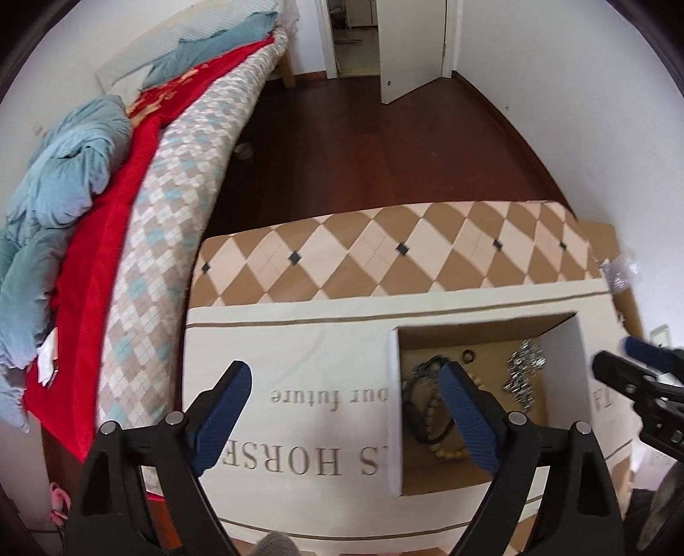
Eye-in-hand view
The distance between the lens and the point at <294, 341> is 25 centimetres.
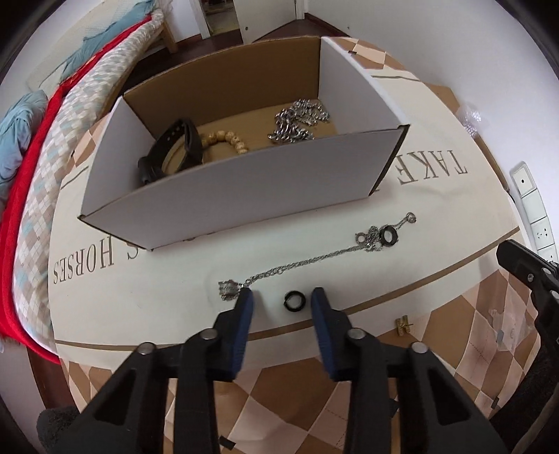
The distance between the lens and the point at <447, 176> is 14 centimetres.
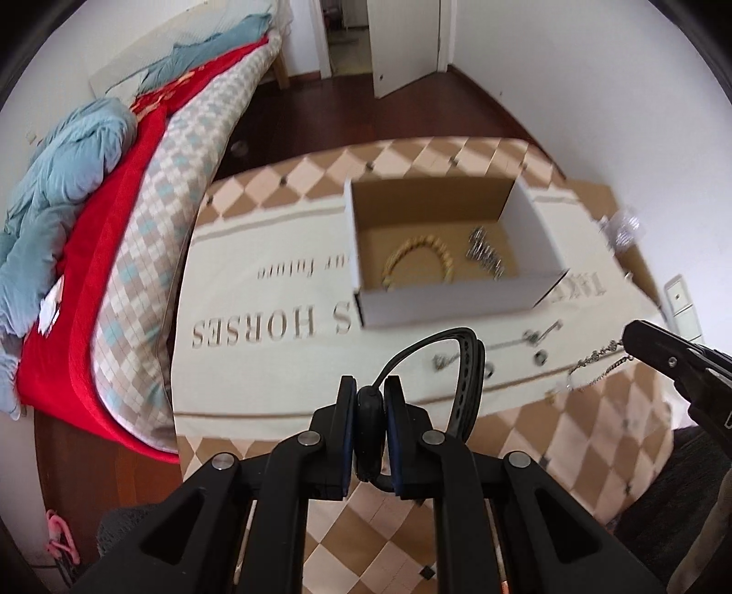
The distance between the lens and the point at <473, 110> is 119 centimetres.
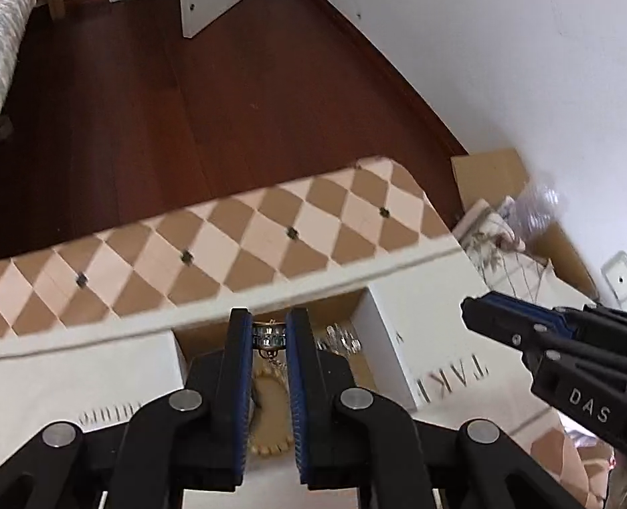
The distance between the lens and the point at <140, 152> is 108 centimetres.
